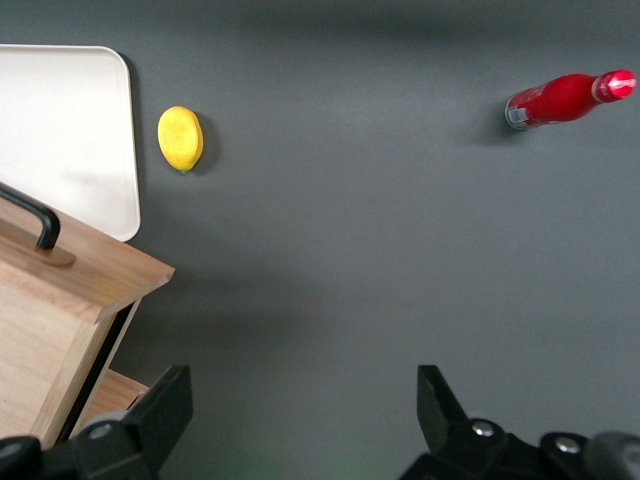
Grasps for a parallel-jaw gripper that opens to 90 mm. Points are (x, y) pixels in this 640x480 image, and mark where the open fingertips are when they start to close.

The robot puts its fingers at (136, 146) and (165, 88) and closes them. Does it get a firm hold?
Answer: No

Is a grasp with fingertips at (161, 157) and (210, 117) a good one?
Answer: Yes

